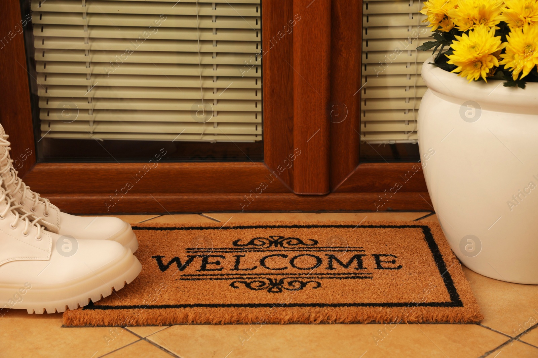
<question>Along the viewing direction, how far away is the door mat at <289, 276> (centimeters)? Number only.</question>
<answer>114.0</answer>
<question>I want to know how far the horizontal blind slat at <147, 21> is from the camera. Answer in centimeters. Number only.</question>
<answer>133.0</answer>
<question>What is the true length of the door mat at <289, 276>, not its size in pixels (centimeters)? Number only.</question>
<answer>60.4</answer>
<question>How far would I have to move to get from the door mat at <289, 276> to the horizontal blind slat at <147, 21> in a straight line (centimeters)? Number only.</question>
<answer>53.0</answer>
